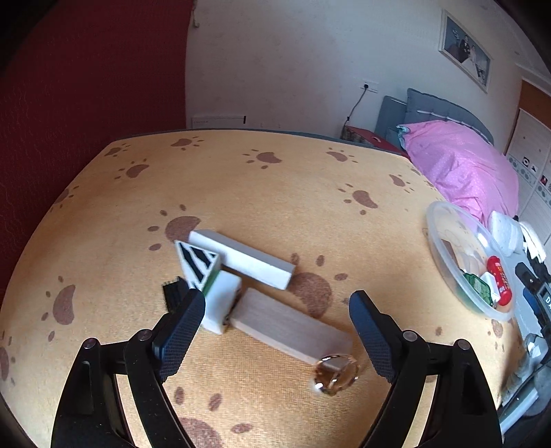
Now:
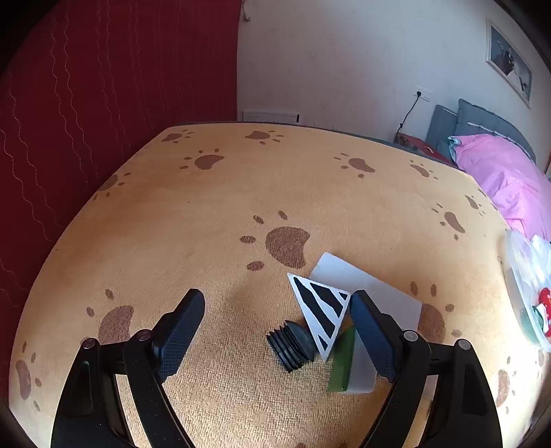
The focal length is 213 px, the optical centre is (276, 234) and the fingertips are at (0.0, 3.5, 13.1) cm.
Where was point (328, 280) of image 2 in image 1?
[203, 245]
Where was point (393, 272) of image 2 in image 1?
[274, 245]
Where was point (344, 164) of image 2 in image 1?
[250, 159]
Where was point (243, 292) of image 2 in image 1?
[145, 266]
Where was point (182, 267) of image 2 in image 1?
[108, 252]
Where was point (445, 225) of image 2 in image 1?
[350, 202]
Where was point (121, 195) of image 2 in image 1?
[70, 205]
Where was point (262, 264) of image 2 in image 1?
[160, 245]
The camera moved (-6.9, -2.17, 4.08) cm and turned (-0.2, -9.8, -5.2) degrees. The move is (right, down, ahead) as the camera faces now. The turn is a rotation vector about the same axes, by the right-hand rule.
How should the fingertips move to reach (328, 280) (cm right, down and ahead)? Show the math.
Same point in image 1: (203, 245)
Lens distortion: too large to triangulate
Depth by eye ≈ 13.6 cm
Right of the camera ≈ 3.5 cm
Down from the camera ≈ 3.1 cm
Offset = (right, down, depth) − fingertips = (3.5, 3.1, 13.6) − (0.0, 3.5, 13.1) = (3.5, -0.4, 0.5) cm
Would the fingertips close on that exact spot? maybe
